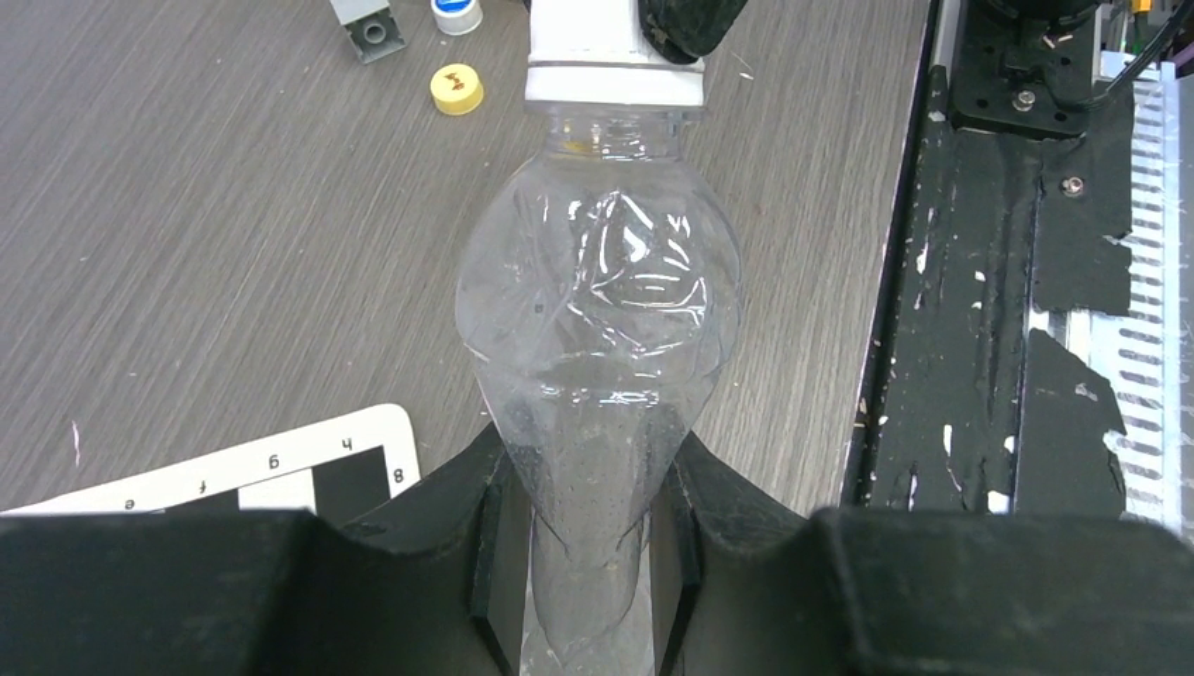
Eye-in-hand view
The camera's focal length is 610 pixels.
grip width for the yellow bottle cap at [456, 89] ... 1.2 in
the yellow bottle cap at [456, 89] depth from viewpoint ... 14.3 in
